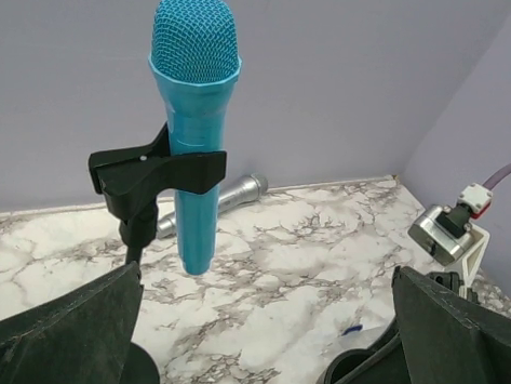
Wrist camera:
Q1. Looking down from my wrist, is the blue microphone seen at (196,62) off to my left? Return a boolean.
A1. true

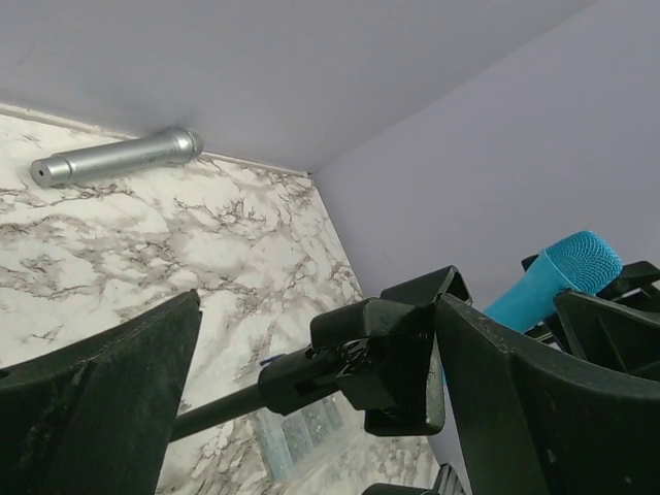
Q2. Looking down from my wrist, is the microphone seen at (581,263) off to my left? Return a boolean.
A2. false

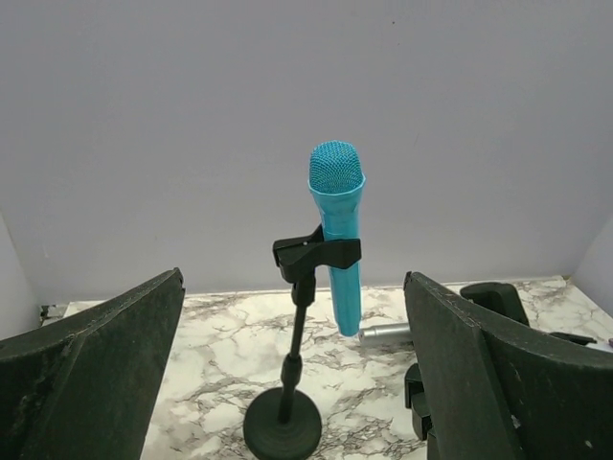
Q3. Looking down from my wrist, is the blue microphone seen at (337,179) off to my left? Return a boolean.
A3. false

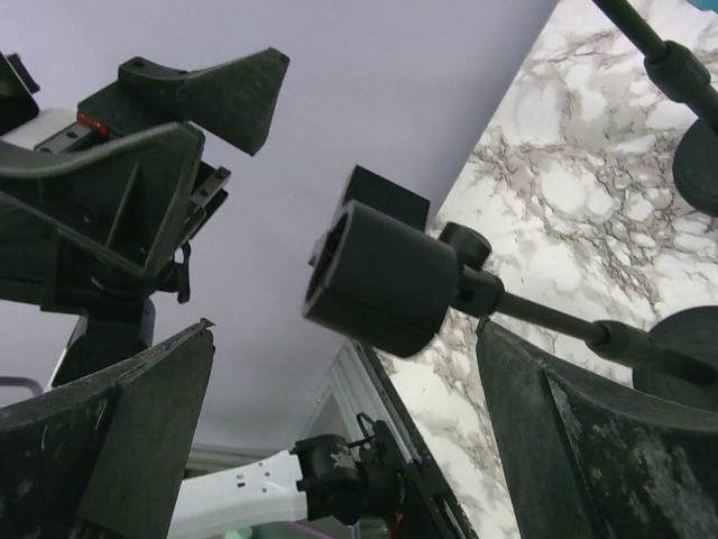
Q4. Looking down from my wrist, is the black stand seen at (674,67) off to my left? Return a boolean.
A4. false

